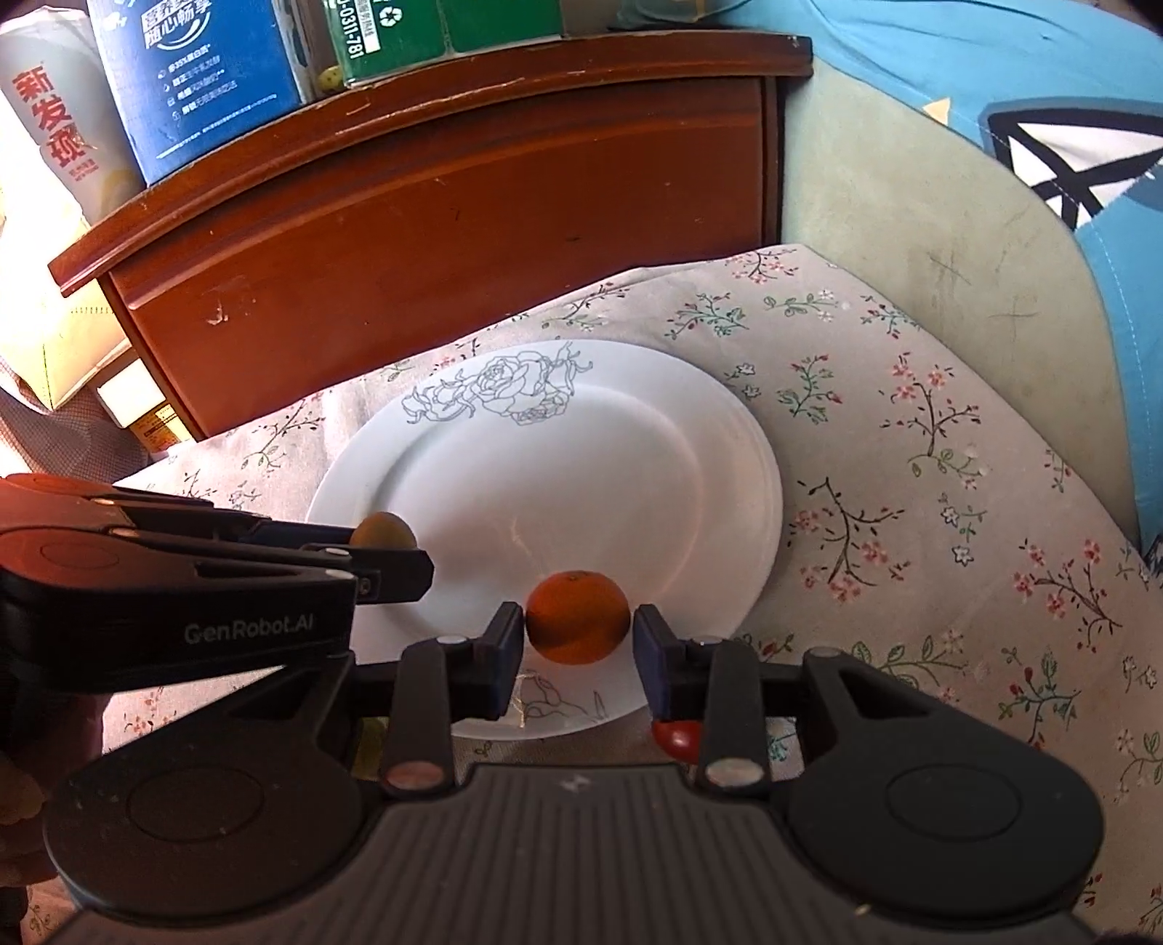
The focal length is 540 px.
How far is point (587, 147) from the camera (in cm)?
27.1
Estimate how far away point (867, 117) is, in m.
0.222
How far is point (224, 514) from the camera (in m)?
0.156
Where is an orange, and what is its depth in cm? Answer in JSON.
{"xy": [575, 615], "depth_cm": 13.6}
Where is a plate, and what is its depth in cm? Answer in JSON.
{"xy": [535, 461], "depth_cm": 24.3}
